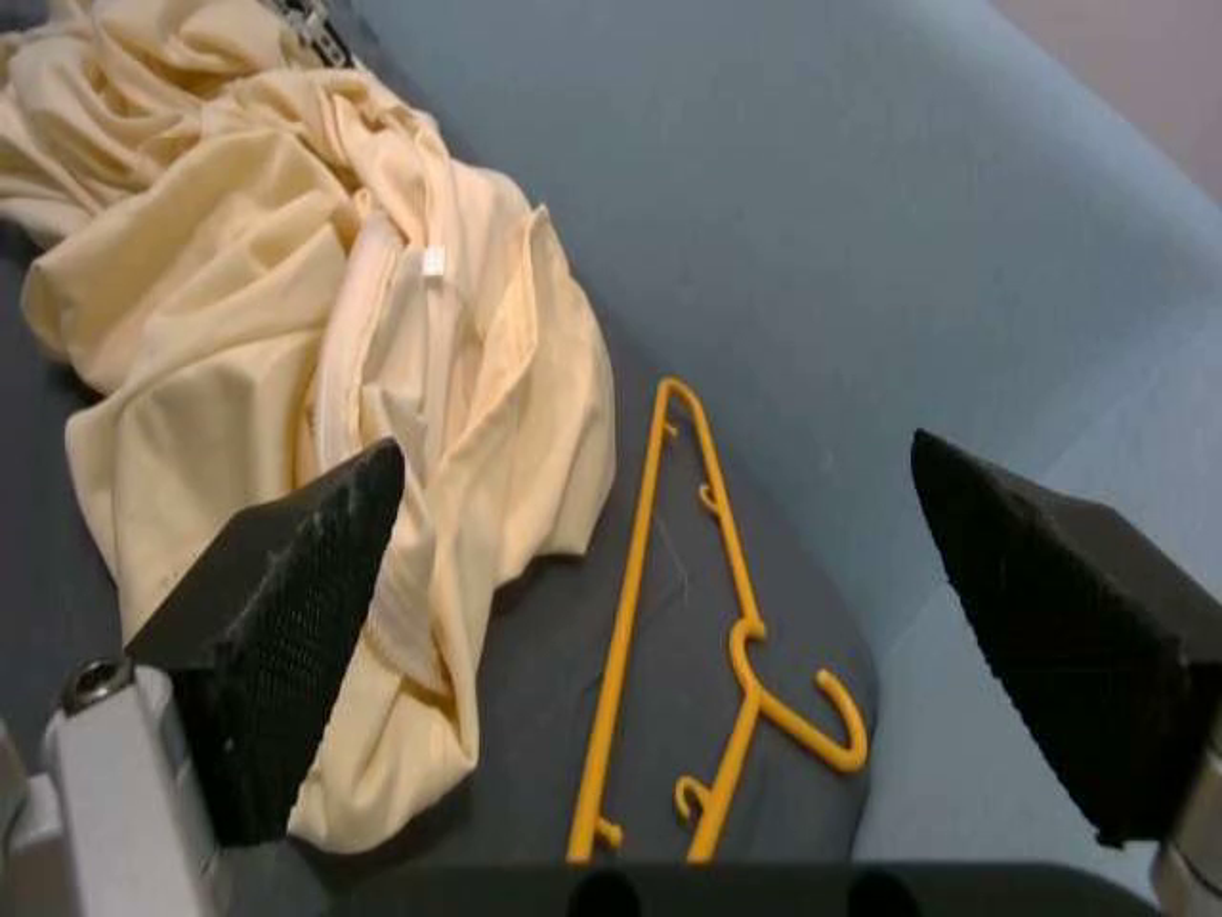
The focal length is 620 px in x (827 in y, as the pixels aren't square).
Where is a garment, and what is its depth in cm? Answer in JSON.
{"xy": [289, 323], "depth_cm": 25.7}
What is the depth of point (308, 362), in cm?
25.9
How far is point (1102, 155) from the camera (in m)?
0.465
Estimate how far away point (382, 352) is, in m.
0.276
